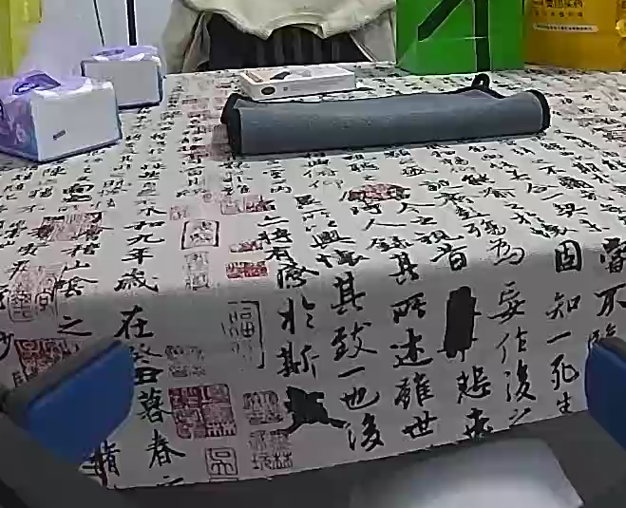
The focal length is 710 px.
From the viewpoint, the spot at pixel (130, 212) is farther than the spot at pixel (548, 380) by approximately 7.0 centimeters.
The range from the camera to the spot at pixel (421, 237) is 41.8 centimeters.
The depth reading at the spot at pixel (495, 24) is 97.7 centimeters.
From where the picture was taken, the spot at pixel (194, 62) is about 174.5 centimeters away.
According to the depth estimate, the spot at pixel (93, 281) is 37.9 centimeters from the camera.
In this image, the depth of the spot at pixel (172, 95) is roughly 90.6 centimeters.
